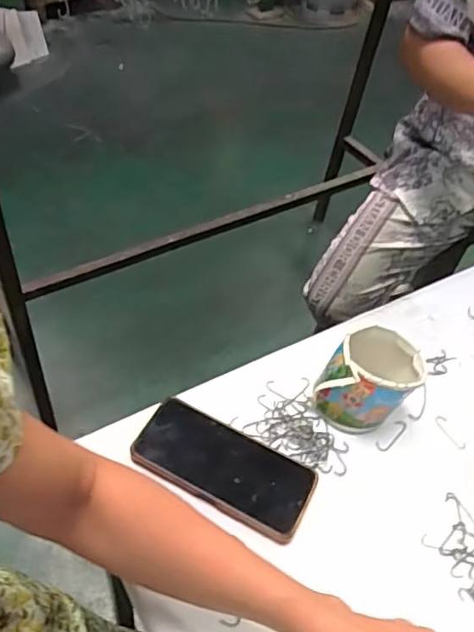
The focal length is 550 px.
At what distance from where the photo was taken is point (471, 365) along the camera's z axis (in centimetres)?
66.4

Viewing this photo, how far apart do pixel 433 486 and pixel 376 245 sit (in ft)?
2.066

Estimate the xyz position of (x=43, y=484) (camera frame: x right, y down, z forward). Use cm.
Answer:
(-12.9, 11.3, 35.1)

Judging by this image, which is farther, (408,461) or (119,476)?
(408,461)

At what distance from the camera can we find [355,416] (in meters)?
0.563

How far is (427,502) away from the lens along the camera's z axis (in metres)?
0.534

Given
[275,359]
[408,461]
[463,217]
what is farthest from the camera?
[463,217]

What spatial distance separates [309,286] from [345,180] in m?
0.699

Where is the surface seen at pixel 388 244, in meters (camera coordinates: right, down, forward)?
(0.282, -0.131, 1.098)

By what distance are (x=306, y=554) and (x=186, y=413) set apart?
0.570 ft

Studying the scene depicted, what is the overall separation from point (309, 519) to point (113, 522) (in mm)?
209

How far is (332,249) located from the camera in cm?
114.0

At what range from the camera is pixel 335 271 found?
112.5cm

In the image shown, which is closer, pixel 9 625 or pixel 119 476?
pixel 119 476

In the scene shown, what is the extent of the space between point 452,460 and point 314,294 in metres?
0.610

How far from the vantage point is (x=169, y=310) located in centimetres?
175.6

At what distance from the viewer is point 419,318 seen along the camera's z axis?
2.311 feet

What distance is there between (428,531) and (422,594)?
58mm

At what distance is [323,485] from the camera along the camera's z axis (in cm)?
53.0

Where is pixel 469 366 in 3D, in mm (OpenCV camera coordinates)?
(264, 60, 663)

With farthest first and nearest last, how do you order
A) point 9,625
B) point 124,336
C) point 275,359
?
1. point 124,336
2. point 275,359
3. point 9,625

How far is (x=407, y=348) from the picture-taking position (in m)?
0.578

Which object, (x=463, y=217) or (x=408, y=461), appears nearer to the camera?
(x=408, y=461)
